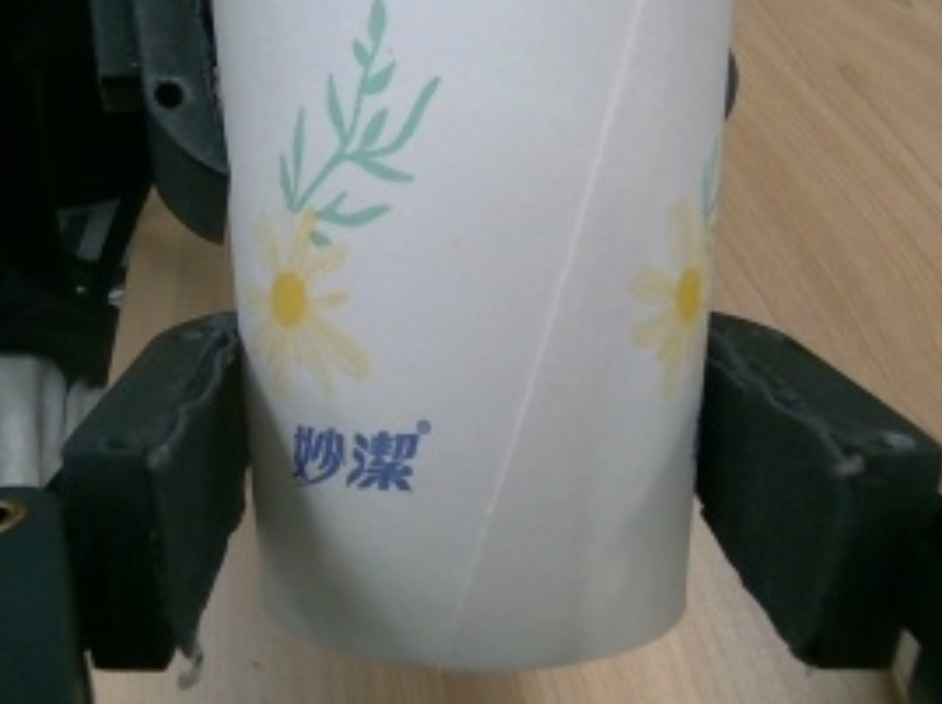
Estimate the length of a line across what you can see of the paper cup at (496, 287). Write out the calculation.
True size ≈ 5.0 cm
Edges: (236, 287), (709, 287)
Size in the image = 709 - 236 = 473 px
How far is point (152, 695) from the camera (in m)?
0.22
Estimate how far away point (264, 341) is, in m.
0.08
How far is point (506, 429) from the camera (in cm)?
7.3
